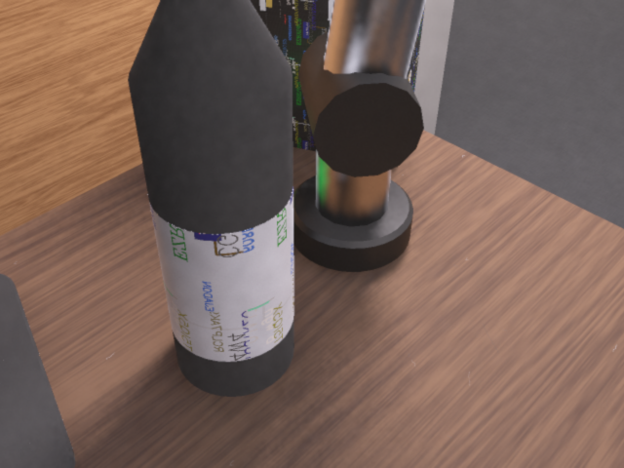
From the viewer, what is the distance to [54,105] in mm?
959

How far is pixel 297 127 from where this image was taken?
2.388 ft

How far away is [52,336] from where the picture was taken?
55.6 cm

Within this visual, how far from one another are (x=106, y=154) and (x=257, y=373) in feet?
2.13

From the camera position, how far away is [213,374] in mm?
502

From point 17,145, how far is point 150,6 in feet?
0.85

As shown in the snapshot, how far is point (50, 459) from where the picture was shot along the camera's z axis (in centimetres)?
46.8

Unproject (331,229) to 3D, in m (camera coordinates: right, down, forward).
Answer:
(0.016, -0.004, 0.599)

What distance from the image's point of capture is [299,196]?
2.070 ft

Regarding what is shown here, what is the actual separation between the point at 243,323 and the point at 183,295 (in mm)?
42

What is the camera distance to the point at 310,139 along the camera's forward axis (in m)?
0.73

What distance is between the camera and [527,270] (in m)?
0.61

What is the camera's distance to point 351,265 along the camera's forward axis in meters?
0.60

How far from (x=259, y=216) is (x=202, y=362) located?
134 mm

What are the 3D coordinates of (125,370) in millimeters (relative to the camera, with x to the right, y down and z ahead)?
(-136, 100, 533)

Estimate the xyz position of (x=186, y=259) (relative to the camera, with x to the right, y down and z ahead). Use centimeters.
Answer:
(-7.4, 1.5, 43.2)

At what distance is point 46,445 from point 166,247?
0.522 ft

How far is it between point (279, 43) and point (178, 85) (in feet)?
1.09
